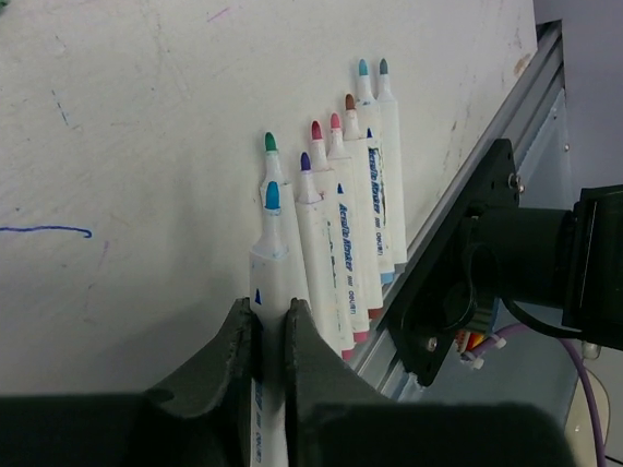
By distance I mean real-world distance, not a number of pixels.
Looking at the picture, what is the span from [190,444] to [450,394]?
1.021 feet

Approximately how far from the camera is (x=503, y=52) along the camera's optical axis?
0.35m

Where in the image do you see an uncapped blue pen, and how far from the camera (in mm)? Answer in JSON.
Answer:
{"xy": [275, 241], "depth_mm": 124}

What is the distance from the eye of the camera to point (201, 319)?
0.501ft

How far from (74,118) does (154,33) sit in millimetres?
37

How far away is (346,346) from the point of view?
8.08 inches

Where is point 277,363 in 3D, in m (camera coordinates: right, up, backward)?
(-0.010, -0.038, -0.125)

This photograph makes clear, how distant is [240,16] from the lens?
0.501ft

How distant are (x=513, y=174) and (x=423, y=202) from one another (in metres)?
0.13

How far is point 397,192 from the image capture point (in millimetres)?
227

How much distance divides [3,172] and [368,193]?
14.6cm

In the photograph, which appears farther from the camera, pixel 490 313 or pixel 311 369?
pixel 490 313

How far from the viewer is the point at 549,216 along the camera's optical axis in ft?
0.83

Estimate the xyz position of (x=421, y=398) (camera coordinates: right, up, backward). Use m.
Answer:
(0.073, -0.110, -0.281)

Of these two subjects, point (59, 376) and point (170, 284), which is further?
point (170, 284)

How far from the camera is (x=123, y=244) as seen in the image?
0.422 feet

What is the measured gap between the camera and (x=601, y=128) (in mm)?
489

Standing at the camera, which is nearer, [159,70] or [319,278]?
[159,70]
